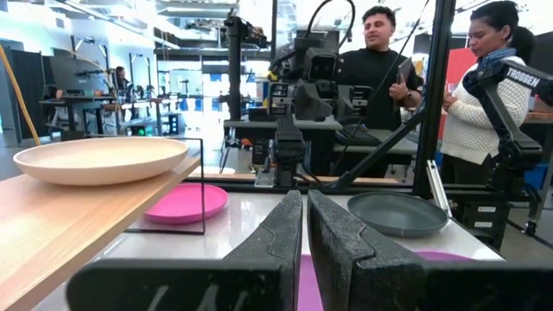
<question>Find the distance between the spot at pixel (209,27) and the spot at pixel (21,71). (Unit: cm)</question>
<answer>The spot at pixel (21,71) lies at a distance from the spot at pixel (209,27) of about 253.0 cm.</answer>
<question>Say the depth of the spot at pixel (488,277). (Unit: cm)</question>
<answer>From the viewpoint of this photo, the spot at pixel (488,277) is 3.4 cm away.</answer>
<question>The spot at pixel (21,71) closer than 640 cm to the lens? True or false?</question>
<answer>True.</answer>
